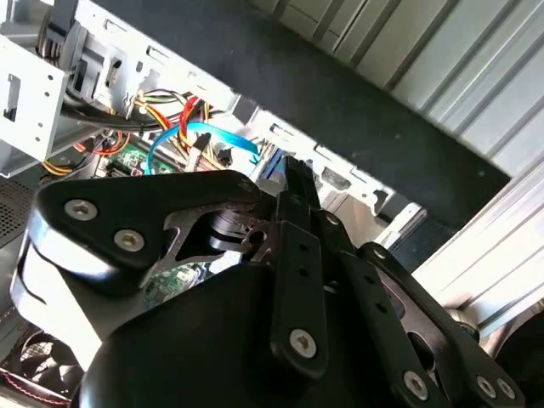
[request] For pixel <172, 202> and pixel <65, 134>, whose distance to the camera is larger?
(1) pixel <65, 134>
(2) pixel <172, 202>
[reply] (1)
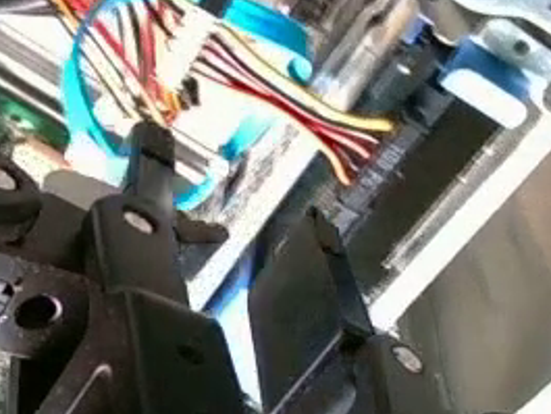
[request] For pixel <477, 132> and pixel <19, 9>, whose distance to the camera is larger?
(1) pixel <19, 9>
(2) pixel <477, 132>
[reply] (1)
